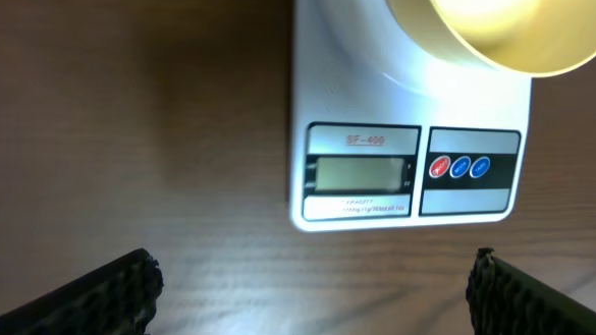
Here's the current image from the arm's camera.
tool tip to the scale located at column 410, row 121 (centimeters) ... 12.0
